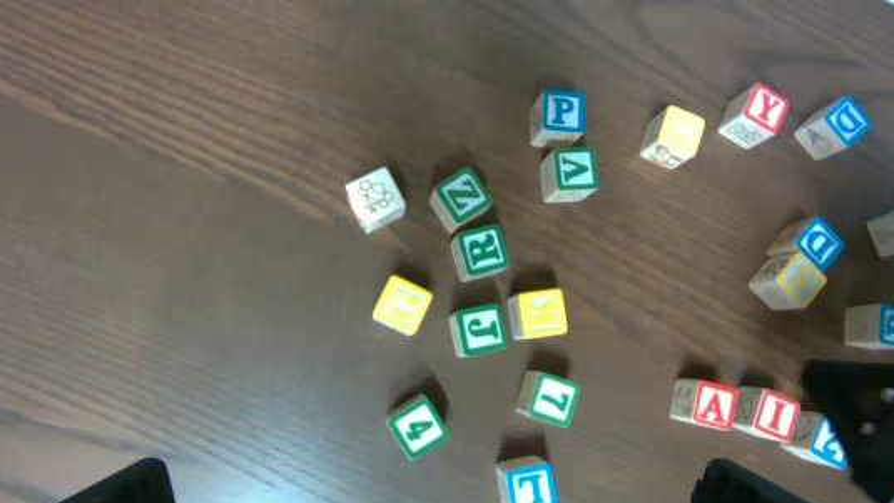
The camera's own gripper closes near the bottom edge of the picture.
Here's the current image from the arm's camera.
**Measured only along the gripper's pointing direction, how far away from the fingertips is the yellow cube at (405, 299)?**
24.4 cm

**Which way must you shift to be aligned with the red-edged block at (769, 411): left or right?**
Right

**Give the horizontal offset in the image from the fingertips to the red-bordered block at (717, 398).**
Right: 19.7 cm

**Does the direction the gripper faces take it within 4 cm of the yellow cube at (405, 299)?**
Nope

**I need the approach-axis distance from the fingertips to the red-bordered block at (717, 398).**
23.1 cm

